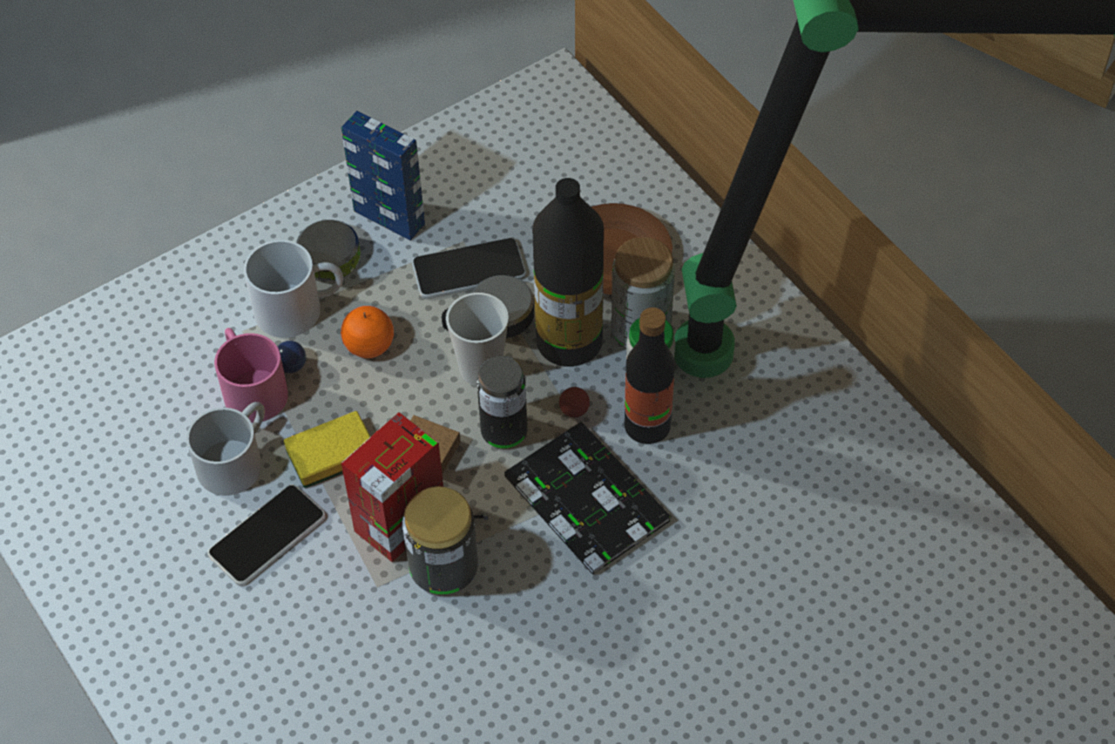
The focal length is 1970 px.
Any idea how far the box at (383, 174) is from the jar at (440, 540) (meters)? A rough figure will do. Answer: 0.6m
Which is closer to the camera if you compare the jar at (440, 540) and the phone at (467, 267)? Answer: The jar
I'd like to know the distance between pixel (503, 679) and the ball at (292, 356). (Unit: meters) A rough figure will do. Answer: 0.5m
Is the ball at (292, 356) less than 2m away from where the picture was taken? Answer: No
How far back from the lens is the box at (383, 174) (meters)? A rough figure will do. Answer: 2.6m
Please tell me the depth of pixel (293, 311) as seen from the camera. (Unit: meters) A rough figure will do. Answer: 2.6m
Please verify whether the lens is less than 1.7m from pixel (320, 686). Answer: No
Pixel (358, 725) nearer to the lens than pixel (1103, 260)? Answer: Yes
